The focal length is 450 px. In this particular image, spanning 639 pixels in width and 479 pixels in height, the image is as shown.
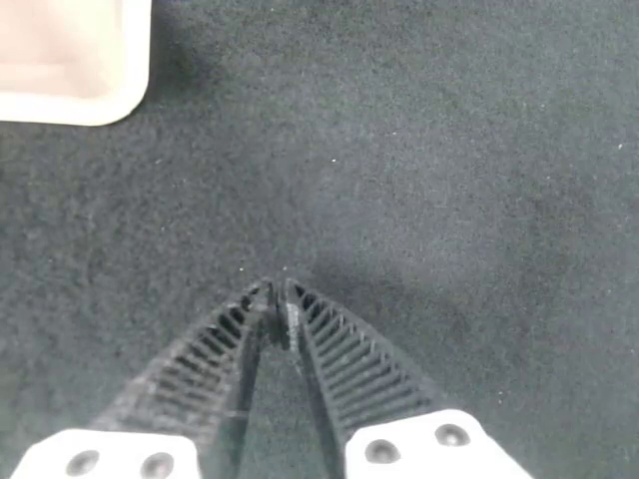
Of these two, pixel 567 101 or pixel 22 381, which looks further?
pixel 567 101

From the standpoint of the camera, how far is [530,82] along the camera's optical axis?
0.597 ft

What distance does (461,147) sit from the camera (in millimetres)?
174

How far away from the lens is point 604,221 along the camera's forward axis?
17.9 centimetres

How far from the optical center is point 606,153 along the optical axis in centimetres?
18.3

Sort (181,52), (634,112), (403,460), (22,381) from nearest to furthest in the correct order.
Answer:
(403,460) < (22,381) < (181,52) < (634,112)

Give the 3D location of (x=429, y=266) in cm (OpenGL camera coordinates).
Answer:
(4.2, -1.2, -16.6)

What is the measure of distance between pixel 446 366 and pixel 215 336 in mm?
93

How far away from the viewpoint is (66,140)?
154 mm

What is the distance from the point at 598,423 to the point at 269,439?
0.398ft

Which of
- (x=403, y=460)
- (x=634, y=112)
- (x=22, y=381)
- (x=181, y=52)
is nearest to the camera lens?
(x=403, y=460)

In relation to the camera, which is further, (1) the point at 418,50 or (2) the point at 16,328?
(1) the point at 418,50

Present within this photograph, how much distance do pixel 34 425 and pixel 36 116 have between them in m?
0.099

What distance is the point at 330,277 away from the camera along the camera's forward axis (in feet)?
0.526

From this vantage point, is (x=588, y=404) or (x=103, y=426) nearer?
(x=103, y=426)

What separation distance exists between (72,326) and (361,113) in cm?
12.4

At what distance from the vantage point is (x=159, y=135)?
6.23 inches

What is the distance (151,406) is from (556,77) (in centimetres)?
18.8

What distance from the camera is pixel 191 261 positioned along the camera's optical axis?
0.154 metres

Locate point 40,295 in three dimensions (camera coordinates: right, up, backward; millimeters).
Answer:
(-88, -20, -146)

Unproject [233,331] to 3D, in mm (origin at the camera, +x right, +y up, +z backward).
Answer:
(-20, -24, -110)

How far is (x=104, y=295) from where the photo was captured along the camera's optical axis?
0.149 meters

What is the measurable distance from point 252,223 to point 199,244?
0.020 meters
